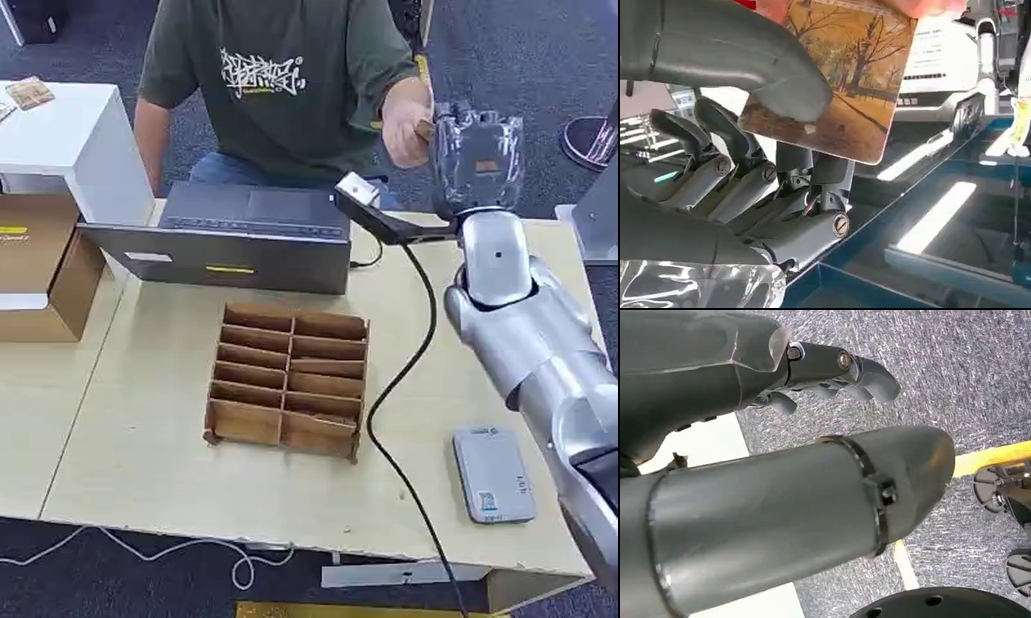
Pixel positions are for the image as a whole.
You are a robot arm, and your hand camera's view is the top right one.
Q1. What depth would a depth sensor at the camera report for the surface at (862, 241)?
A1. 276 cm

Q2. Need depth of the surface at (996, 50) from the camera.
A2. 164 cm

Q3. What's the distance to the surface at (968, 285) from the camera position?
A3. 215 cm

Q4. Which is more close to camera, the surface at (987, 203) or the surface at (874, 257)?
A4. The surface at (874, 257)

